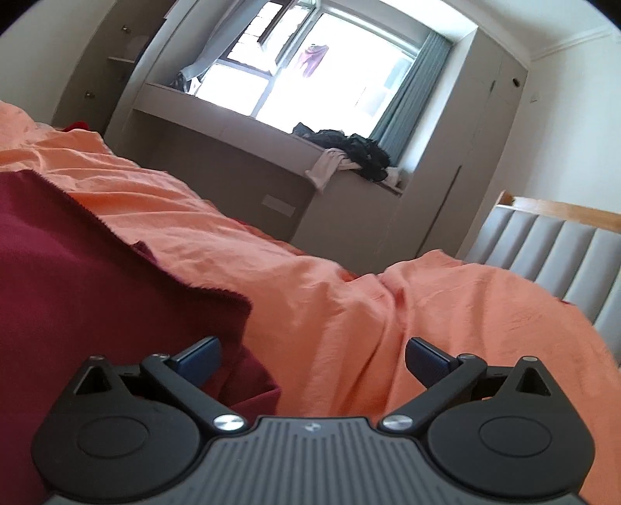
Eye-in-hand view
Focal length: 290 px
**Which of the two, the spot at pixel column 192, row 113 or the spot at pixel column 382, row 54, is further from the camera? Use a full sentence.**
Of the spot at pixel column 192, row 113 and the spot at pixel column 382, row 54, the more distant from the viewpoint is the spot at pixel column 382, row 54.

**How far away from the viewer does the spot at pixel column 548, row 193 sit? Round it. Use a full sentence.**
Relative to the camera, the spot at pixel column 548, row 193 sits at a depth of 1.1 meters.

**Guess how far the spot at pixel column 528, row 246 is from the lens. Round it. Use a full sentence.**
Measured from the camera, the spot at pixel column 528, row 246 is 0.9 meters away.

